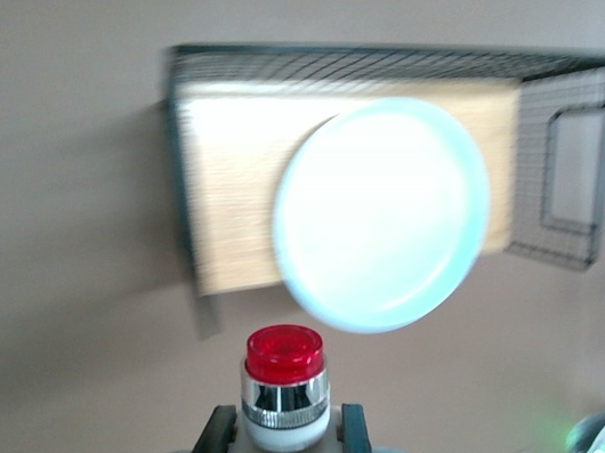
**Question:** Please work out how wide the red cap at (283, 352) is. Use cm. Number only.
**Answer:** 2.2

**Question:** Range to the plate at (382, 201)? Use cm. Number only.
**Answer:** 35.3

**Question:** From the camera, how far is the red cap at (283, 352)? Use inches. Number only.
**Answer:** 5.2

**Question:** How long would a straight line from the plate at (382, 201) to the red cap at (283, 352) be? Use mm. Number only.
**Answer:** 242

